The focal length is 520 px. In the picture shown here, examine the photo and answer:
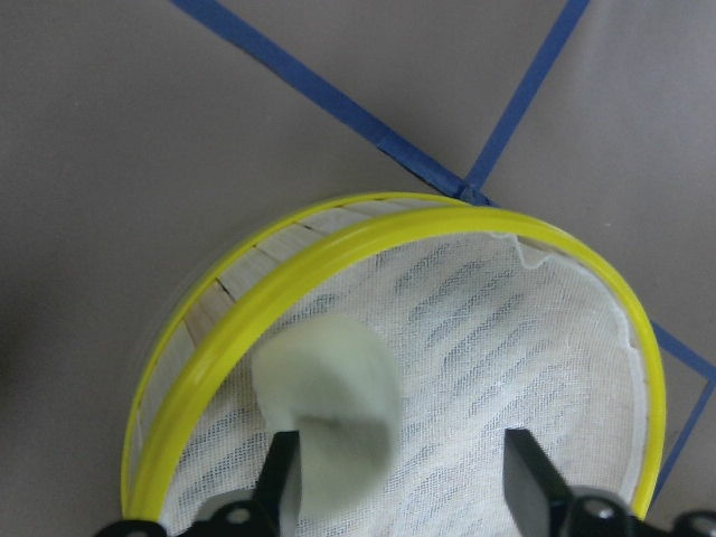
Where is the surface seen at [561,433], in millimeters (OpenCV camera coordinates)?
(92, 77, 240)

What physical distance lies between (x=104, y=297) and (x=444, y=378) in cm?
13.5

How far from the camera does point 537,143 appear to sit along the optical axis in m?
0.249

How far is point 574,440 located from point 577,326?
5.9 centimetres

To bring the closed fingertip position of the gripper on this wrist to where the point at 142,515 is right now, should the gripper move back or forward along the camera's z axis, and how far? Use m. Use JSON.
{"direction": "back", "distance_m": 0.021}

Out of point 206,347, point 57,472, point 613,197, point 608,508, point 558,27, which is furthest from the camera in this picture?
point 613,197

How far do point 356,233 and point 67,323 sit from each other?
10.9 cm

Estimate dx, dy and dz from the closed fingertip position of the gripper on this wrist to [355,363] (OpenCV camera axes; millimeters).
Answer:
(-15, -23, 30)

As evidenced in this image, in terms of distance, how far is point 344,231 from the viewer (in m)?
0.158

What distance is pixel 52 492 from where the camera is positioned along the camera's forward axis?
7.45 inches

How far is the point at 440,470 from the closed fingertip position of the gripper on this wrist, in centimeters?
7.4

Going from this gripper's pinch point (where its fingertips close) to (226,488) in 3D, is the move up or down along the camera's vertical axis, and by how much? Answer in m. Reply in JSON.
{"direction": "down", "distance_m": 0.020}

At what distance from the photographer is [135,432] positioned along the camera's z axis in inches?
6.92

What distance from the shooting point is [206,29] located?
0.182m

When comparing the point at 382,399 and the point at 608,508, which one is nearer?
the point at 608,508

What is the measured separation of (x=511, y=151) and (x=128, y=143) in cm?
16.5

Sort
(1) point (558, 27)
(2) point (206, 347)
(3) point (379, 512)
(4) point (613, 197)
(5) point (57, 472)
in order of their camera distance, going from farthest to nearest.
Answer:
(4) point (613, 197) > (1) point (558, 27) > (3) point (379, 512) > (5) point (57, 472) > (2) point (206, 347)

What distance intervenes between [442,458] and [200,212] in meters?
0.144

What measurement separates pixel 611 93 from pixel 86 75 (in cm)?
23.7

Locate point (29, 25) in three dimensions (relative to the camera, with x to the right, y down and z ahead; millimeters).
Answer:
(-105, -76, 161)

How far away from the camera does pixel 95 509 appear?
19.7 cm

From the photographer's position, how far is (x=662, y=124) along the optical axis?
0.920 ft

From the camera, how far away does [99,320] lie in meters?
0.185

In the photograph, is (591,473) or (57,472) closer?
(57,472)

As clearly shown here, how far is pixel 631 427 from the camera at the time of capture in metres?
0.233

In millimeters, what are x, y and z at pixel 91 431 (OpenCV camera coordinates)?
(-101, 61, 191)

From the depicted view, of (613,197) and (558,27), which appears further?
(613,197)
